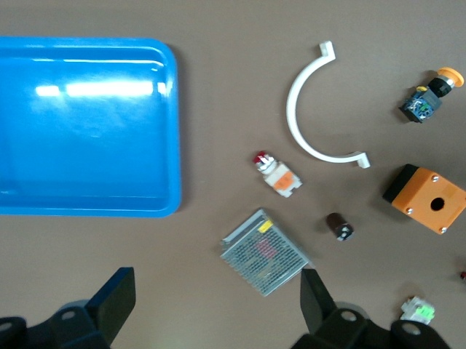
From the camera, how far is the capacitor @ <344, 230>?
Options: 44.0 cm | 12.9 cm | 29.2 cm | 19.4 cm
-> 44.0 cm
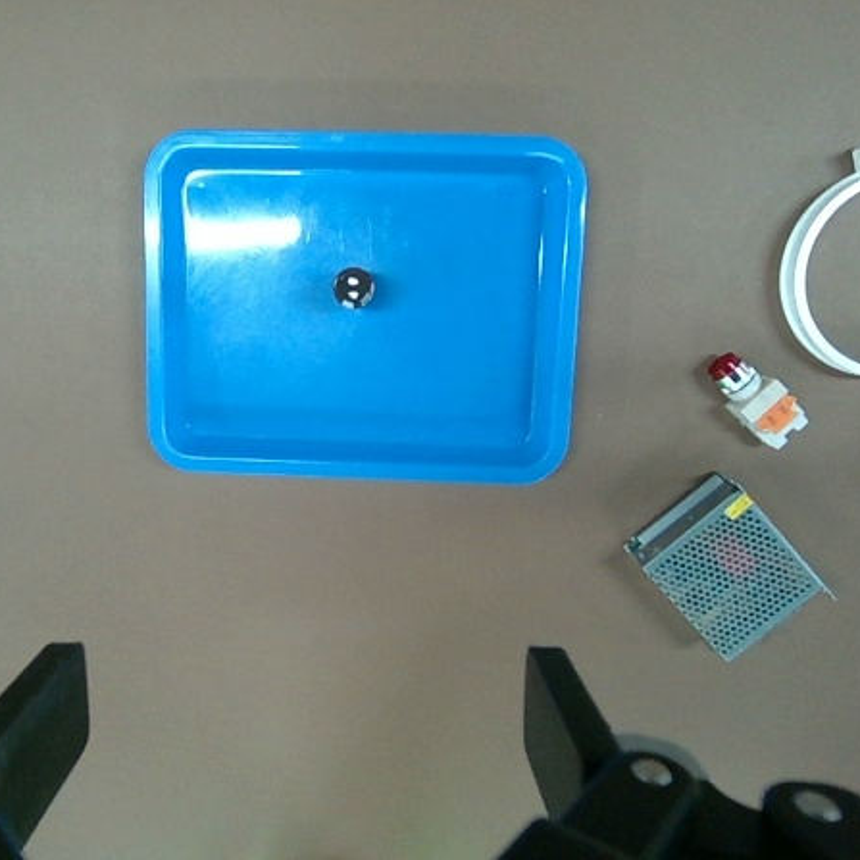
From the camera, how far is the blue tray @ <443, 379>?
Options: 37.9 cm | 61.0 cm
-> 61.0 cm
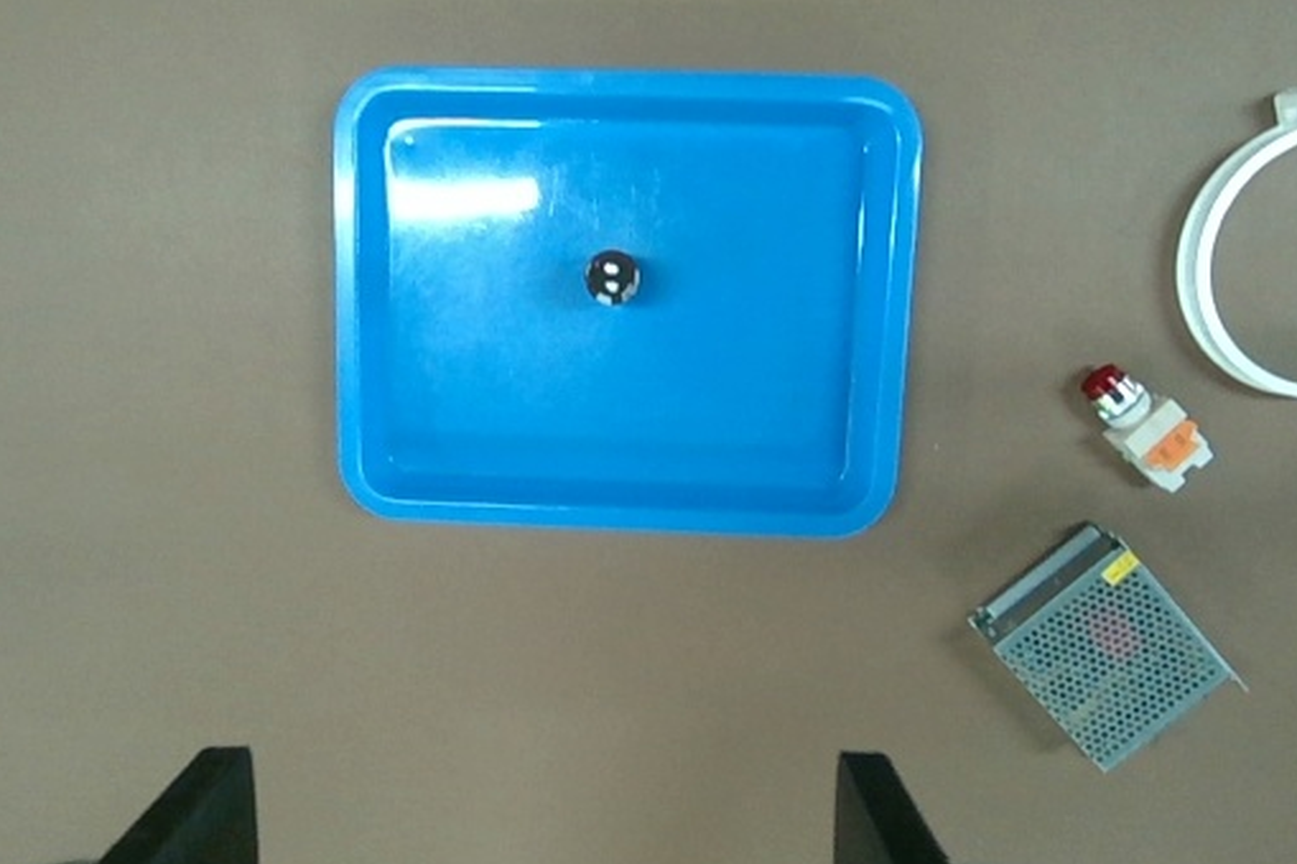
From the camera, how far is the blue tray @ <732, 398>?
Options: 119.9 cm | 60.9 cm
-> 60.9 cm
